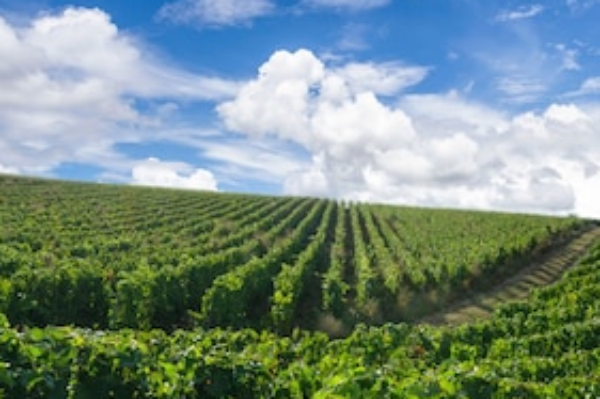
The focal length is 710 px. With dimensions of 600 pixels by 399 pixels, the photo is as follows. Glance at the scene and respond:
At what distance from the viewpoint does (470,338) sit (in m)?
17.1

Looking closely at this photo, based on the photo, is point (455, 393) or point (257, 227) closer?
point (455, 393)

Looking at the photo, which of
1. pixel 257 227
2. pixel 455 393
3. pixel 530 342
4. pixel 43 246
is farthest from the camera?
pixel 257 227

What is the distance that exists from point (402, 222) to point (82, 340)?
5455cm

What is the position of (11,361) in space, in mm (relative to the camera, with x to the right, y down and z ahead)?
(-1846, 1061, 4752)

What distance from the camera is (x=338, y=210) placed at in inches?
2739

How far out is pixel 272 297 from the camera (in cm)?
2524

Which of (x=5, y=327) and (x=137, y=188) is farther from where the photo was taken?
(x=137, y=188)

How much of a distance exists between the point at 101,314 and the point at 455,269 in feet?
55.6

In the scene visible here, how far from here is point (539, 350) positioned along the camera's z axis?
17.2 metres

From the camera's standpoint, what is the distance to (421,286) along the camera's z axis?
99.7ft

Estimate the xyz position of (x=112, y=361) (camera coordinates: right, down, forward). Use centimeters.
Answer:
(-127, 112, 496)

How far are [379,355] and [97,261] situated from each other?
1648cm

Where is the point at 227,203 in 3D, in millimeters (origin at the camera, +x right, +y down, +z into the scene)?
(-6238, 502, 64042)

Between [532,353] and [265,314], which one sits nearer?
[532,353]

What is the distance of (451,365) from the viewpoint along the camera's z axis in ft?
17.9

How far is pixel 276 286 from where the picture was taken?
25.9 meters

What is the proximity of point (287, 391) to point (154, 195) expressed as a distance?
62347 millimetres

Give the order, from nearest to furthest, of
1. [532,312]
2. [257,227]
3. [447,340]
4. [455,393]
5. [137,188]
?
[455,393], [447,340], [532,312], [257,227], [137,188]

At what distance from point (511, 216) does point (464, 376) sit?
68523 mm

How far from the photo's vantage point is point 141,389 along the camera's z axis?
16.5 feet

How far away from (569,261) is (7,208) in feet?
122

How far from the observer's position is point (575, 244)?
185 feet
